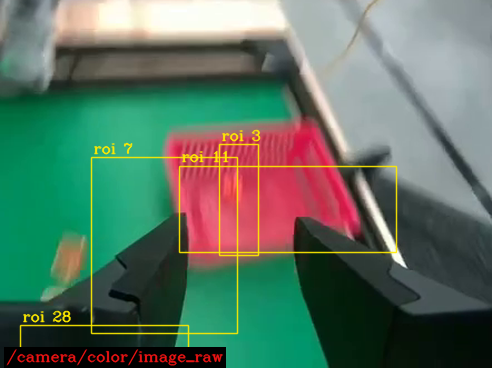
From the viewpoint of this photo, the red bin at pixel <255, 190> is 14.8 inches away.
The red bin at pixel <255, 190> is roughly 6.1 inches across.
